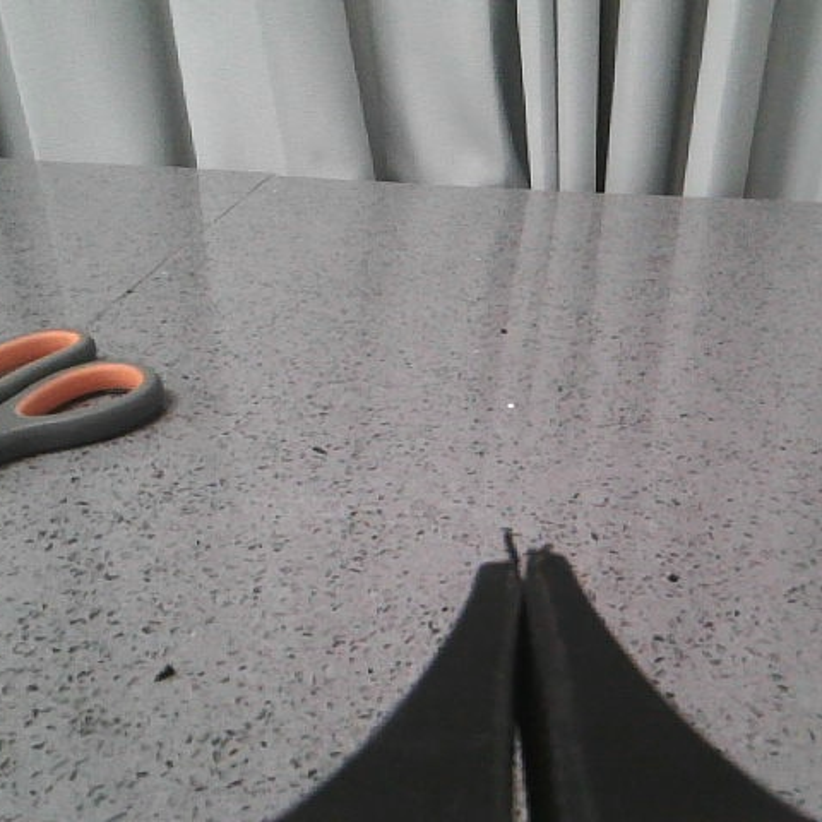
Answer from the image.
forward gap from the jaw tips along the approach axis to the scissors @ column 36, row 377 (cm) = 19.0
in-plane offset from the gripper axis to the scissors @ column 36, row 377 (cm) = left by 17.4; down by 3.0
